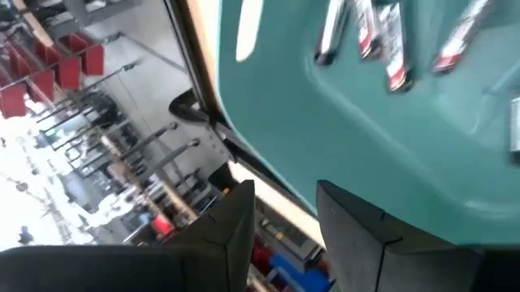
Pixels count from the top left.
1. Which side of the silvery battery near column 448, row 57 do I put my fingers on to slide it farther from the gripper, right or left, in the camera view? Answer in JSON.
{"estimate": "left"}
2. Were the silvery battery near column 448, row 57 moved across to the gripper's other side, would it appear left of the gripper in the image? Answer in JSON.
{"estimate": "yes"}
